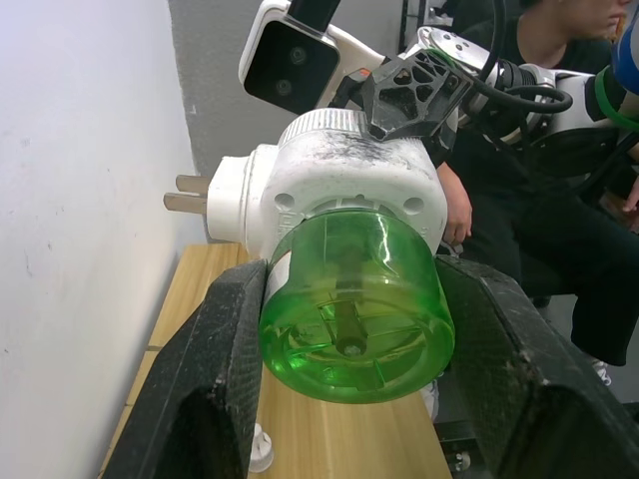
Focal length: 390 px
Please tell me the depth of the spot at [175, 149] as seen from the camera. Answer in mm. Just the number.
631

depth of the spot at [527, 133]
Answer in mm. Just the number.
289

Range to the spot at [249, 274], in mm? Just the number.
86

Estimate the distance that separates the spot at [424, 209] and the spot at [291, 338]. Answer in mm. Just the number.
47

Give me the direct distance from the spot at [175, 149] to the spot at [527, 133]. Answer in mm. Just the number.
515

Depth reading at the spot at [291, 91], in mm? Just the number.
206

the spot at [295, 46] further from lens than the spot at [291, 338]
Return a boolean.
true

